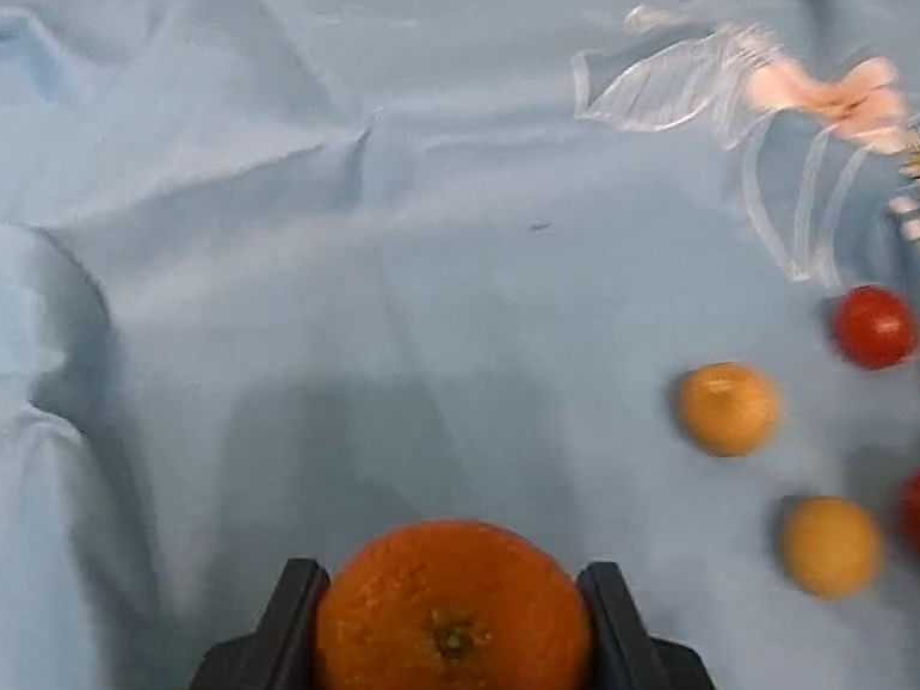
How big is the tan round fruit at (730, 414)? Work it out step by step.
Actual size ≈ 2.5 cm
Endpoints: (730, 363), (730, 456)
Size in the image = 456 - 363 = 93 px
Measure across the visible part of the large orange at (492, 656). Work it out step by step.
Actual size ≈ 3.8 cm
Endpoints: (316, 656), (591, 656)
Size in the image = 591 - 316 = 275 px
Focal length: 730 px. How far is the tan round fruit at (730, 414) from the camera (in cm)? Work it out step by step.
Distance from the camera = focal length * actual size / size in the image = 730 * 2.5 / 93 = 19.6 cm
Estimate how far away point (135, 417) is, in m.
0.188
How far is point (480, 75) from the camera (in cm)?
24.5
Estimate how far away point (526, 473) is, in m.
0.192
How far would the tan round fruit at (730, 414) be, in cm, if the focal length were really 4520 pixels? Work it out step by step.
Distance from the camera = focal length * actual size / size in the image = 4520 * 2.5 / 93 = 121.5 cm
